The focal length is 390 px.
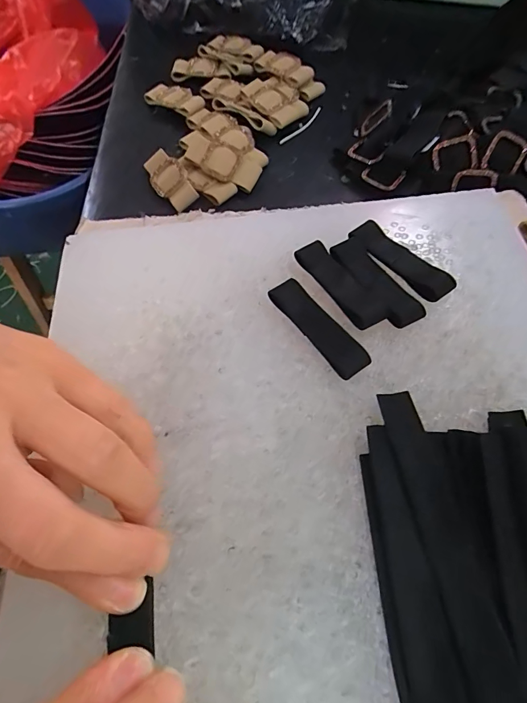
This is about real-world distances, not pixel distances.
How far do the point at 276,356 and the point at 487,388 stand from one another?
97 mm

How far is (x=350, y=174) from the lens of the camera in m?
0.31

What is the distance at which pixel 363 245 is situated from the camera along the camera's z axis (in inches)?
8.22

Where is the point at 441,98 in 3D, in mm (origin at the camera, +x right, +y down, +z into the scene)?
(146, -207, 322)

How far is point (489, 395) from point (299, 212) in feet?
0.48

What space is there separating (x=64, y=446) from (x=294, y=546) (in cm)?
9.0

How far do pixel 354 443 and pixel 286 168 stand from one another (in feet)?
0.81

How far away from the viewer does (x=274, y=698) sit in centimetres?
12.7

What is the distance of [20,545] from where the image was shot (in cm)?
10.9

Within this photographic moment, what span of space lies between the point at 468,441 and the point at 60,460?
5.91 inches

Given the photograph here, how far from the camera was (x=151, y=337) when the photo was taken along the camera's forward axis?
0.20 meters

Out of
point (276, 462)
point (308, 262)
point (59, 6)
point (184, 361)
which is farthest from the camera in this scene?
point (59, 6)

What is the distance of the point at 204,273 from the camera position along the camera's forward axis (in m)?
0.22

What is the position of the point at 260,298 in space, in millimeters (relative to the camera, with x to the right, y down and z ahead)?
(-2, -27, 204)

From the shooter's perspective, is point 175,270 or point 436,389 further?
point 175,270

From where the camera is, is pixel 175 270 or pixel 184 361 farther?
pixel 175 270

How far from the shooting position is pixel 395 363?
0.18 meters

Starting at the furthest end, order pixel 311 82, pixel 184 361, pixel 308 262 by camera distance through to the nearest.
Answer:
1. pixel 311 82
2. pixel 308 262
3. pixel 184 361

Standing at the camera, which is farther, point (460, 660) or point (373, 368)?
point (373, 368)

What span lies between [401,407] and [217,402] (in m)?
0.08

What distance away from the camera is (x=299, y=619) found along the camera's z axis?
137 millimetres

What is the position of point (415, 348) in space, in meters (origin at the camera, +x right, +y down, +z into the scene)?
(0.073, -0.001, 0.187)

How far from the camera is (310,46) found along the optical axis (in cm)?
41.2
